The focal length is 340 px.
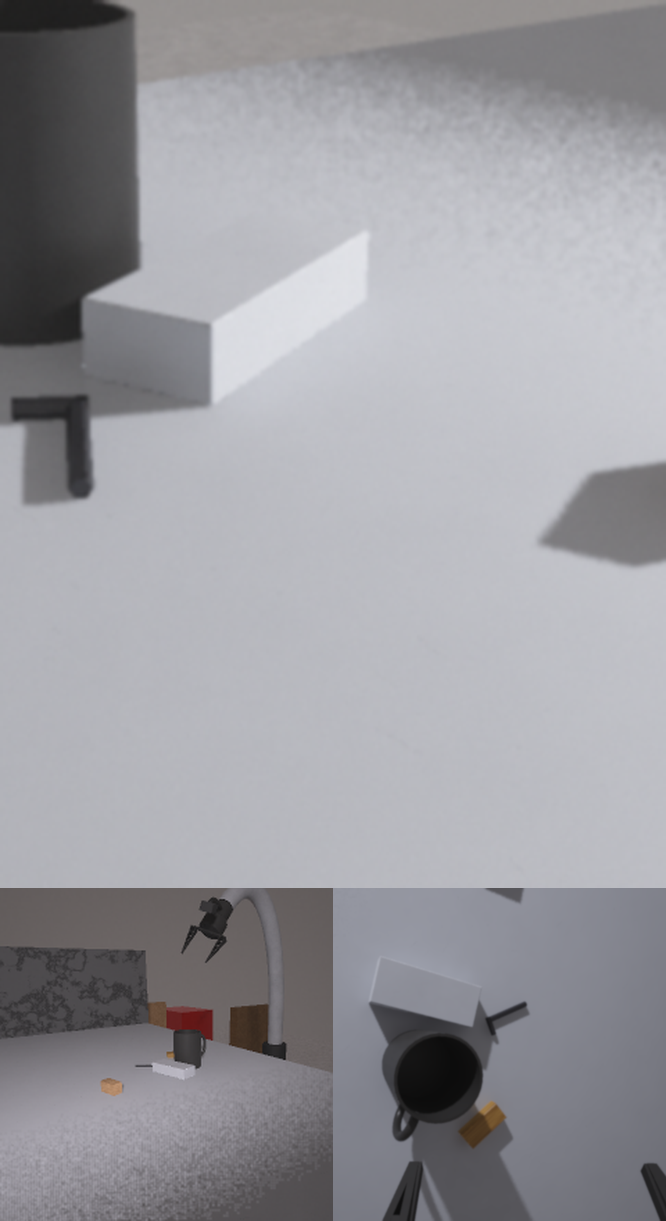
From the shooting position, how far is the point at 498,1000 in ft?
1.546

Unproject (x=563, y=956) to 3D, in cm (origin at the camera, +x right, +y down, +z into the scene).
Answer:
(9.3, -14.2, 50.7)

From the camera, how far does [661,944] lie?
1.911 feet

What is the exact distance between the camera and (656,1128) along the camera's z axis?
619 mm

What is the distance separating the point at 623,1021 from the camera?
1.856ft

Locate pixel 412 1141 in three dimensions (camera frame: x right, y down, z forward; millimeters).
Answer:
(-113, 112, 440)

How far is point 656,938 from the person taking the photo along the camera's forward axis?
0.577 m

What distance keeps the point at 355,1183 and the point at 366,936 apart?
0.298 metres

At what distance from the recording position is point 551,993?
0.504 meters

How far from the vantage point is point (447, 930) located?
17.03 inches

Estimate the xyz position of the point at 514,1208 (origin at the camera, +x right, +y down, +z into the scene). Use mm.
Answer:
(21, 229, 514)

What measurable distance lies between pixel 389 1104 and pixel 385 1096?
1.2 centimetres

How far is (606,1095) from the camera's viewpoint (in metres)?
0.565

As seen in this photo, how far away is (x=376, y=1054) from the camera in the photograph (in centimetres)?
41.1
